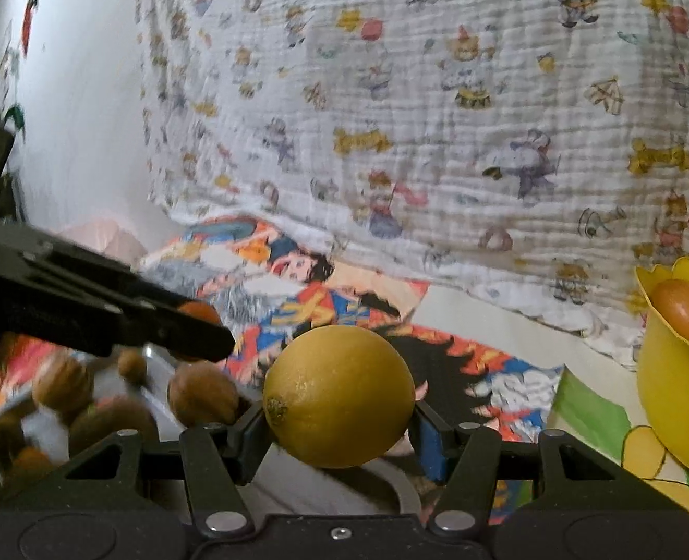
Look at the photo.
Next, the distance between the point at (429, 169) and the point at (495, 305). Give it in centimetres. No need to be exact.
16 cm
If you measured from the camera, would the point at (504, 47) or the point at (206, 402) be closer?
the point at (206, 402)
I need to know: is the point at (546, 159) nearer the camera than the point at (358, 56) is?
yep
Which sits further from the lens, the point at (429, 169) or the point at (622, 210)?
the point at (429, 169)
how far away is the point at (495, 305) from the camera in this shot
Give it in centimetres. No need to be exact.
39 cm
